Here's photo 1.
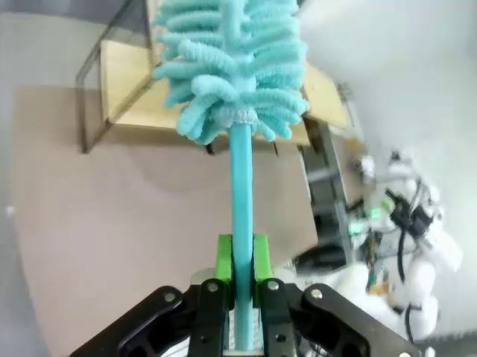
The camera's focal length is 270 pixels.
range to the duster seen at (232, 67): 120 mm.
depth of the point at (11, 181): 404 mm.
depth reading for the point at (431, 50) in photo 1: 2553 mm.
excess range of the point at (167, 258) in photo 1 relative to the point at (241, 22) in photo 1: 532 mm.
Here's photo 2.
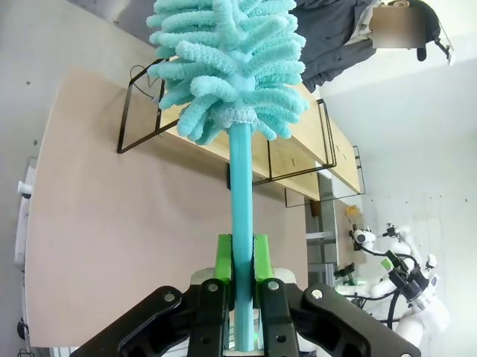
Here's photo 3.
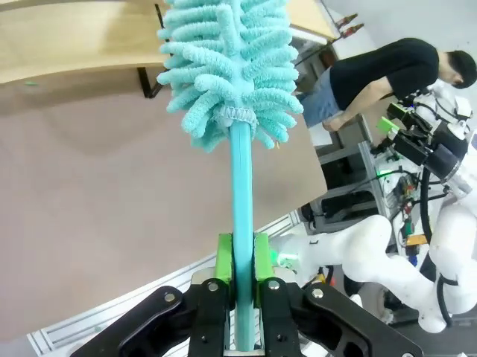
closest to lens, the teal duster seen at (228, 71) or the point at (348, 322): The point at (348, 322).
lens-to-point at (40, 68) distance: 346 mm.
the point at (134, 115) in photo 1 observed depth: 491 mm.
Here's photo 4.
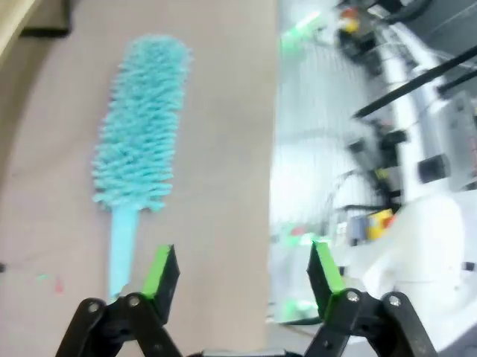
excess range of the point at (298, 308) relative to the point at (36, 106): 250 mm.
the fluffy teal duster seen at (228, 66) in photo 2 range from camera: 118 mm.
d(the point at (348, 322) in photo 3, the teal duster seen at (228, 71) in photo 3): 115 mm.
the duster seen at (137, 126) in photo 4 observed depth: 354 mm.
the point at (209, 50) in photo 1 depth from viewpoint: 115 mm.
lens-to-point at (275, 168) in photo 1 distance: 1118 mm.
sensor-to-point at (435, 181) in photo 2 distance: 2942 mm.
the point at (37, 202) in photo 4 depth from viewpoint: 310 mm.
